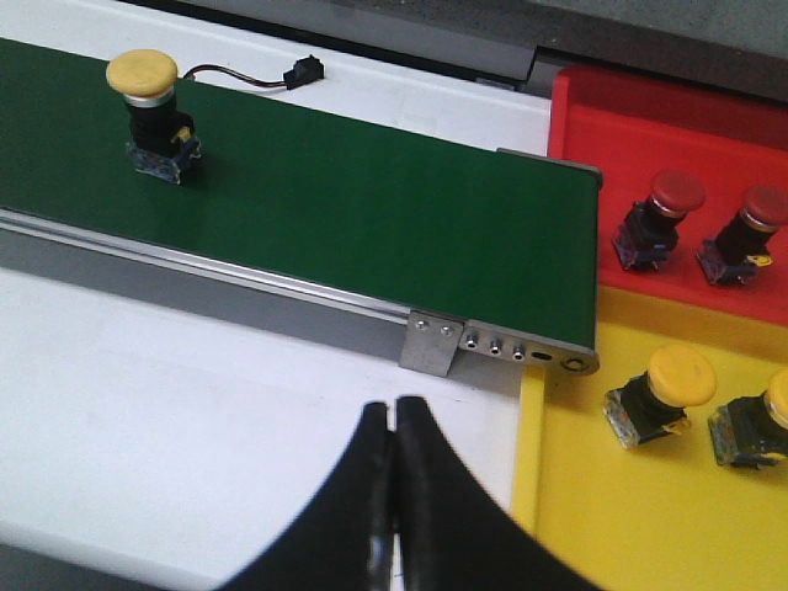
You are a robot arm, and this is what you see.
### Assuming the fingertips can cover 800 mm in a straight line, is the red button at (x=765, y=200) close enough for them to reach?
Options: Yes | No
Yes

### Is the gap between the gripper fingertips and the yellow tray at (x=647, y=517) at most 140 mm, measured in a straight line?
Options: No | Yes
No

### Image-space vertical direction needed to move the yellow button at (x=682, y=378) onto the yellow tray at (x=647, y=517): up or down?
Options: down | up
down

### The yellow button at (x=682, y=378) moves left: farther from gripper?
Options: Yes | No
No

